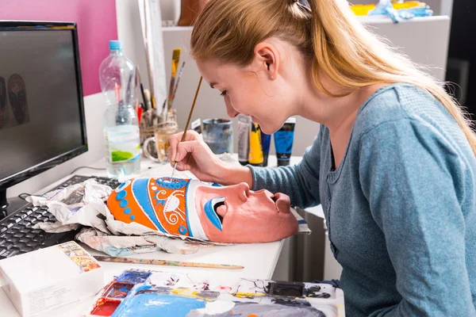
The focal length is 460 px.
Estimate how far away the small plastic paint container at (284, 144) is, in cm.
138.5
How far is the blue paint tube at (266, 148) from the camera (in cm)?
139.1
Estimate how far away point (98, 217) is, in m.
0.87
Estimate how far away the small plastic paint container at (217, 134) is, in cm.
143.9
